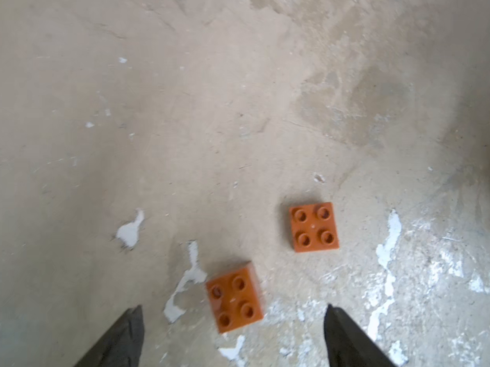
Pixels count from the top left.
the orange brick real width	0.03m
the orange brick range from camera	0.17m
